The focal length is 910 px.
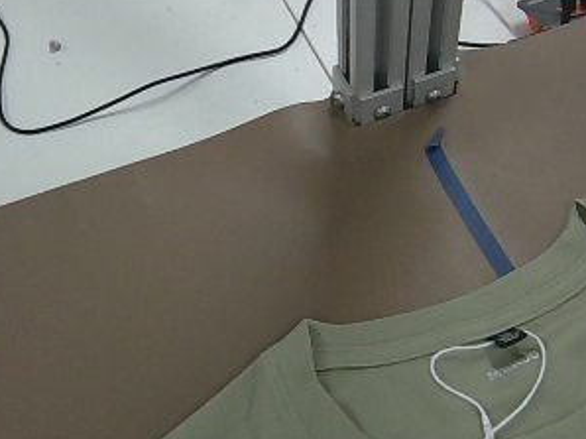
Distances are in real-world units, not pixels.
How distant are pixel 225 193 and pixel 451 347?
14.8 centimetres

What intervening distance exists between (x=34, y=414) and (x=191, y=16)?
40.8cm

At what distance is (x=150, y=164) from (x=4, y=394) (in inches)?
5.91

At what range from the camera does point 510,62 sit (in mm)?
547

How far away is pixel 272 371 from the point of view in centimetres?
43.2

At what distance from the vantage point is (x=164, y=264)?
1.559 ft

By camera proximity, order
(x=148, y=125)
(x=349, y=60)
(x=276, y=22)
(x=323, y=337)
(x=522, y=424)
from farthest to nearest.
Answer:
(x=276, y=22) → (x=148, y=125) → (x=349, y=60) → (x=323, y=337) → (x=522, y=424)

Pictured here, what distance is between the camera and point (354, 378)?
433mm

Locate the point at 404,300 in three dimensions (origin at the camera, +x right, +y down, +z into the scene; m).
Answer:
(0.055, 0.040, 0.457)

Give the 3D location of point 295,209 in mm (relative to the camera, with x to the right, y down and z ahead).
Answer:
(1, -5, 492)

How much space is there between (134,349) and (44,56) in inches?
14.25

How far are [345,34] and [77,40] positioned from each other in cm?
32.4

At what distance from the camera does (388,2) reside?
46.1 centimetres

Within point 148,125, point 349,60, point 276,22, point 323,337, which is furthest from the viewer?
point 276,22

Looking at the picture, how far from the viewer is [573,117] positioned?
0.521m

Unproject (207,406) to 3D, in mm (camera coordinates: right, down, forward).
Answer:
(-40, 86, 424)

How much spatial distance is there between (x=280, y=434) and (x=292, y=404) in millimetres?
15

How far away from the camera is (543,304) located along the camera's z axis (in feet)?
1.478

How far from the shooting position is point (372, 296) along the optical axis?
46.0 centimetres

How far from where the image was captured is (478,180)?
1.634 feet

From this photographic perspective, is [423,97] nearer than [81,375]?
No

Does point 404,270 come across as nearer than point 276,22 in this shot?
Yes
